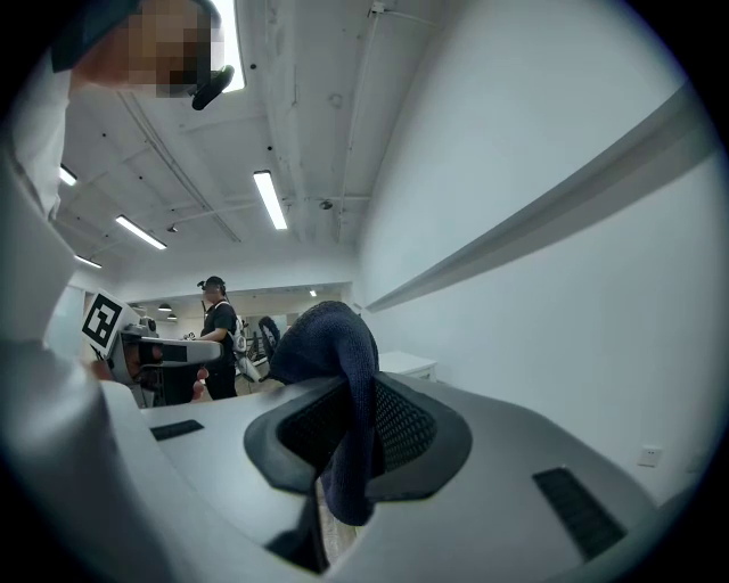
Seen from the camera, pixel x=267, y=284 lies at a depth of 373cm.
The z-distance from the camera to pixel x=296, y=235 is 403cm.
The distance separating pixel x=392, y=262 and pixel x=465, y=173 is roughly 132cm.
